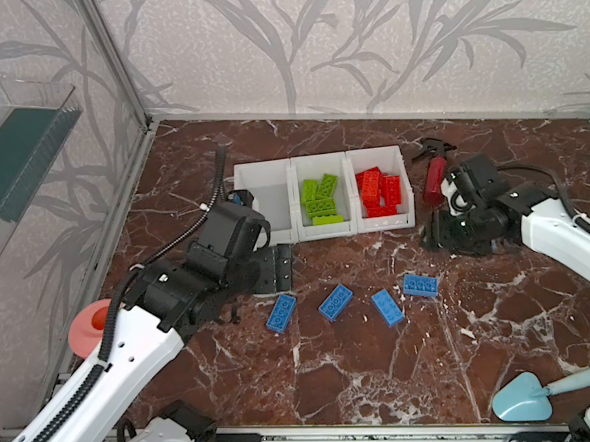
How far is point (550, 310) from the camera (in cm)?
91.0
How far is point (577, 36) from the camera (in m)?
1.099
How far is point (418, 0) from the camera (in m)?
1.026
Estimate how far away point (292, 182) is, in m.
1.010
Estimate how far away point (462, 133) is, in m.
1.207
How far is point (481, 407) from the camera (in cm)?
80.2
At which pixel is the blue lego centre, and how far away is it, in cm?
(334, 304), 89.6 cm
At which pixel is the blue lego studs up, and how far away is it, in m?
(389, 311), 0.893 m
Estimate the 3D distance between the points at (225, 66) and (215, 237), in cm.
68.8
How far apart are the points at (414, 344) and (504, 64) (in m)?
0.687
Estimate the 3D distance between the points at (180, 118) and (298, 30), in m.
0.407
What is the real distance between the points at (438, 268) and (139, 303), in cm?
61.8
